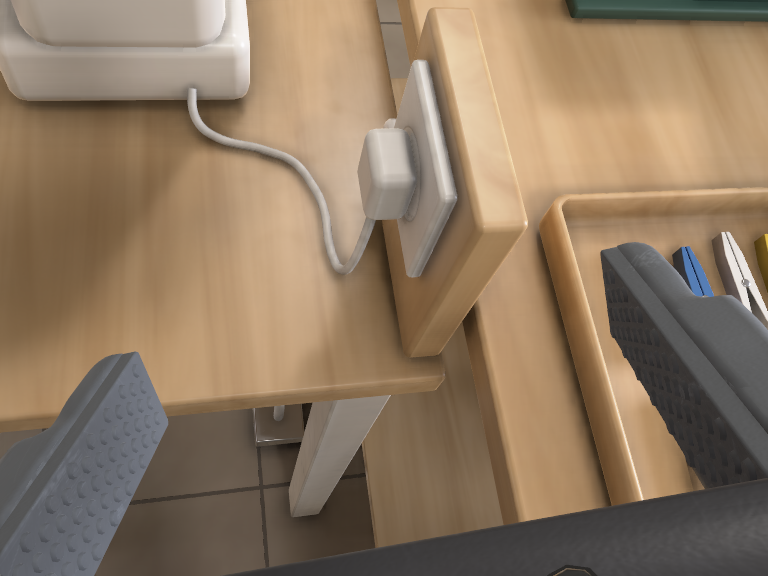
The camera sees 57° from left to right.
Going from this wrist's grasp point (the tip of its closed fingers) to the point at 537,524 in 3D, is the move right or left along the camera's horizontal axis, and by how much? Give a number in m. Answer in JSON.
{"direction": "right", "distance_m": 0.017}

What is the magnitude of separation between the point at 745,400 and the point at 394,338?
1.222 feet

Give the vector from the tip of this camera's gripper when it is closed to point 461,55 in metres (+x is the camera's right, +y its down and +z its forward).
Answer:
(0.040, -0.125, 0.190)

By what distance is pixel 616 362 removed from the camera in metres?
0.408

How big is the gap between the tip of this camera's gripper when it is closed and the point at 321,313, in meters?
0.308

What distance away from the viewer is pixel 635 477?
0.354 metres

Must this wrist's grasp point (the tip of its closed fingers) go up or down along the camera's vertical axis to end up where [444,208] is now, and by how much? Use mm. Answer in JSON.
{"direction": "up", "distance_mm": 49}

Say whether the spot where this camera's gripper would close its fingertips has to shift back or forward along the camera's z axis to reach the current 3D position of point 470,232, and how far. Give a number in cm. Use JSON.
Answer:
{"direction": "forward", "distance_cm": 15.9}

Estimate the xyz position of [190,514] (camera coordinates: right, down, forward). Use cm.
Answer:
(-30.1, 35.2, 110.6)

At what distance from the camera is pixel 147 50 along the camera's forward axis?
1.490ft

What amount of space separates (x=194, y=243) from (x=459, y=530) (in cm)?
65.7

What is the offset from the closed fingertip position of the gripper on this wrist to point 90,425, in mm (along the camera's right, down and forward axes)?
(-52, 14, -24)

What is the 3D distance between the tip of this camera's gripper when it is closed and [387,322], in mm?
311

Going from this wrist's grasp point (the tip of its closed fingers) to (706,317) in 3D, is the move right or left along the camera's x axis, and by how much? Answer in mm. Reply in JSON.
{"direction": "right", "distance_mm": 53}

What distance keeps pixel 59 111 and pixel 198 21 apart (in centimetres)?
13.0

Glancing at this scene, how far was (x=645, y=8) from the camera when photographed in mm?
530

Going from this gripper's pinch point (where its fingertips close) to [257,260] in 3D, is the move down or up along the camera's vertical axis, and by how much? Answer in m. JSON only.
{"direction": "up", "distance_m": 0.030}

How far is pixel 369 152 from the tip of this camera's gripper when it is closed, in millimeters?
218

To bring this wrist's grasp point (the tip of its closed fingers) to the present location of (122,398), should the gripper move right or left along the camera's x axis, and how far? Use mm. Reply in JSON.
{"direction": "left", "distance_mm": 51}

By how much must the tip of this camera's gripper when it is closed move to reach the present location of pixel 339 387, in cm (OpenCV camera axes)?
(-2.5, 5.0, 28.8)
